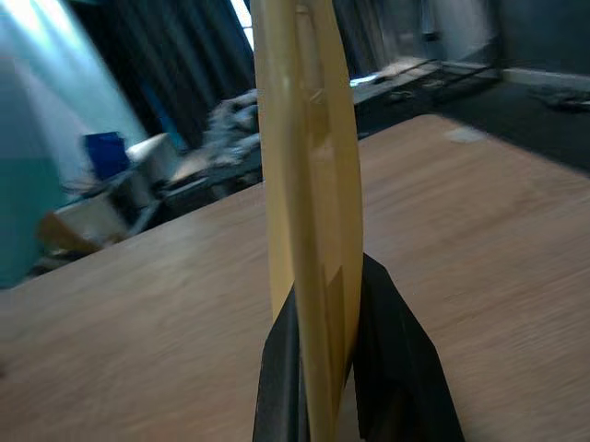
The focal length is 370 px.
Q: Compare the spot at (433, 152) with the spot at (536, 205): which one is closer to the camera?
A: spot at (536, 205)
Q: Not the pixel distance, the real one: how far is the spot at (140, 285) from the spot at (433, 152), in cm? Roughly is fine.
A: 35
Q: does the spot at (178, 284) exceed 20 centimeters in distance from the camera
A: Yes
Q: Is the spot at (203, 389) located more distant from the camera compared to the spot at (140, 285)?
A: No
Q: How far off is the spot at (175, 414) from whoever took this picture, in cm? Roughly is fine.
A: 23
Q: Work out how far the spot at (175, 414) is from the spot at (389, 220). Give it in cm. Roughly is fine.
A: 21
Q: Estimate how far from the lens the spot at (389, 220) is. Give it in cm. Roughly is fine.
A: 32
